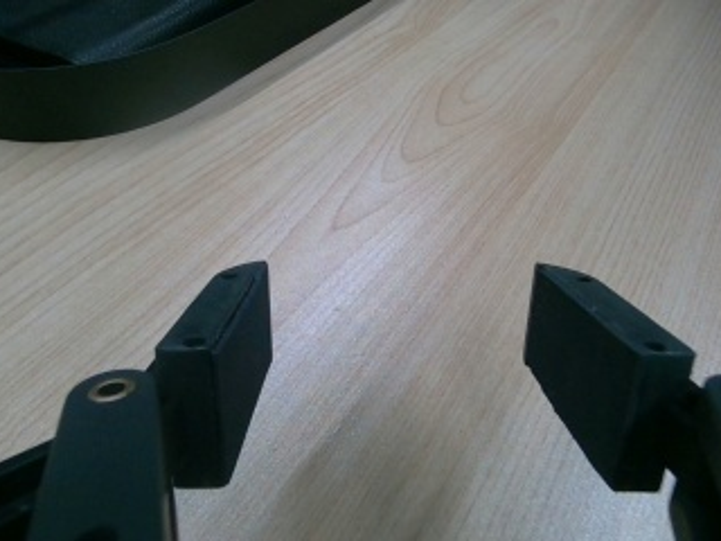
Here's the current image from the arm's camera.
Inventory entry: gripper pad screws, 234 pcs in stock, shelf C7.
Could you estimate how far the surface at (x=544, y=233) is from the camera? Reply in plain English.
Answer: About 0.173 m.
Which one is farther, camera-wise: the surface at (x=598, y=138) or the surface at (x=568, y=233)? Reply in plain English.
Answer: My answer is the surface at (x=598, y=138).
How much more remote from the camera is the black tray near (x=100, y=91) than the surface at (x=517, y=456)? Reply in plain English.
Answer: The black tray near (x=100, y=91) sits 0.061 m further back.
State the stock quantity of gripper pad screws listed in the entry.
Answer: 234 pcs
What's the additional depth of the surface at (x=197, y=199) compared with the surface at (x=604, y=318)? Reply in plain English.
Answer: The surface at (x=197, y=199) is farther by 0.102 m.
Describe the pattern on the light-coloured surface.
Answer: It has fine streaks of grain running diagonally, with some pointed, nested curves.
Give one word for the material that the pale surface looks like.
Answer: wood
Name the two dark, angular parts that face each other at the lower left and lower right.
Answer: gripper fingers
